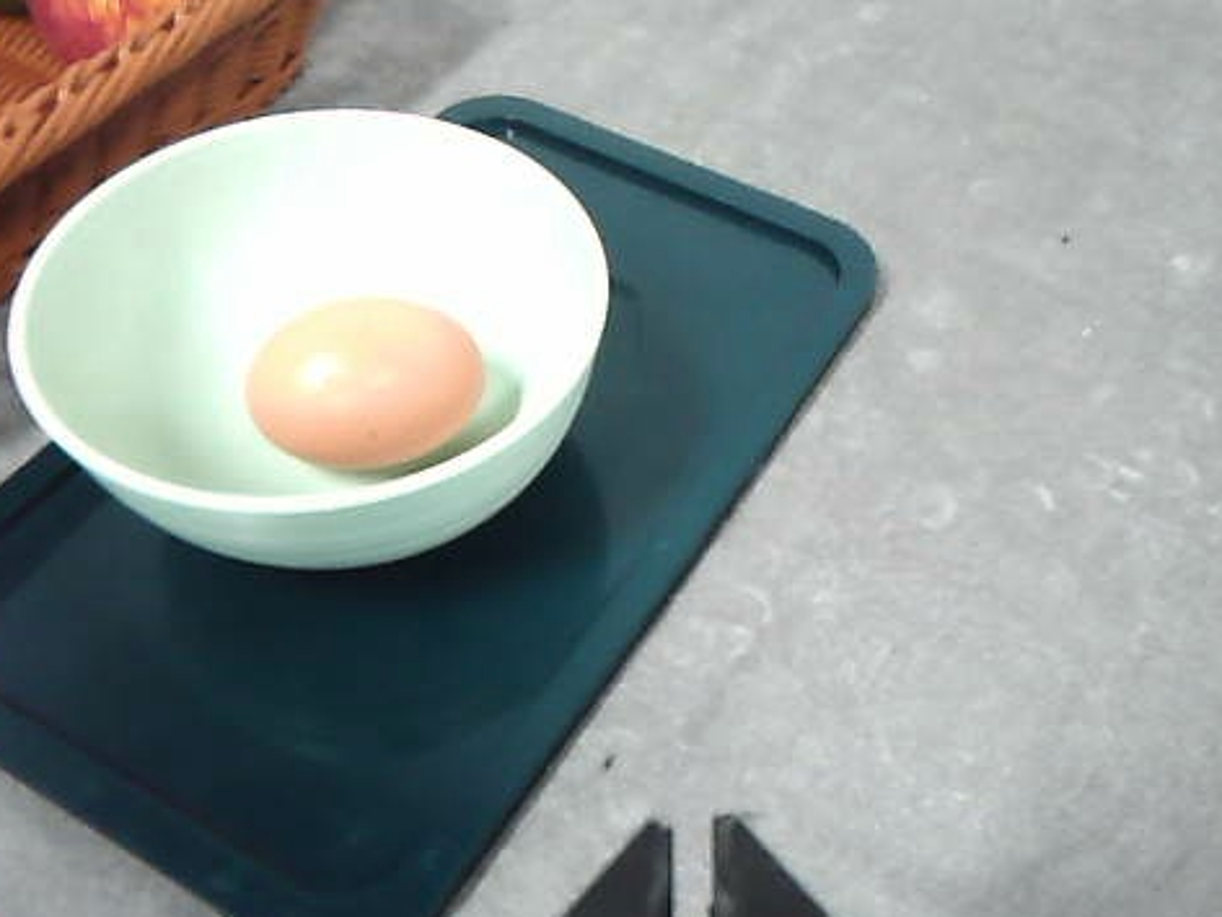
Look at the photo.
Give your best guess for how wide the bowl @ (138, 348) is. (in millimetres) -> 127 mm.
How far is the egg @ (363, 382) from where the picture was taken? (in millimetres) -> 282 mm.
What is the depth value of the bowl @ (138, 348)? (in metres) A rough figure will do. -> 0.29 m.
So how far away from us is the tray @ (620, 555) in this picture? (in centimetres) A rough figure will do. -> 31 cm.
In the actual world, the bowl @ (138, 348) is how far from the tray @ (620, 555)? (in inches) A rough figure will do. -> 5 in.
